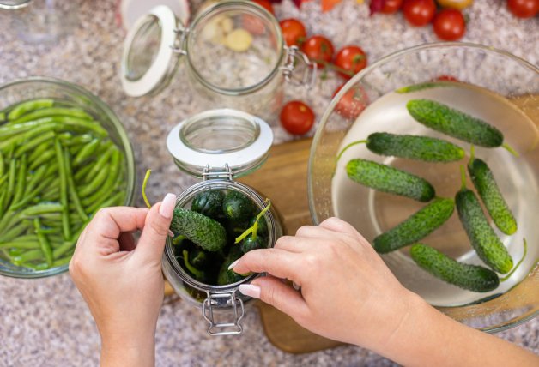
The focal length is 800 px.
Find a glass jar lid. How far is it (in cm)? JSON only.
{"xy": [220, 143], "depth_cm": 78.4}
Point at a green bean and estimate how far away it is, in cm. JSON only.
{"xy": [63, 190], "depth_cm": 83.5}
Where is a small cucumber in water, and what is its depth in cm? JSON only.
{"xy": [414, 147], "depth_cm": 79.4}
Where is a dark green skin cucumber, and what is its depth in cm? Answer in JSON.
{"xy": [454, 123], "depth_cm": 79.2}
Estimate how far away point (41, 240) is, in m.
0.833
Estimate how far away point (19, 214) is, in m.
0.833
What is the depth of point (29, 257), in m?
0.835
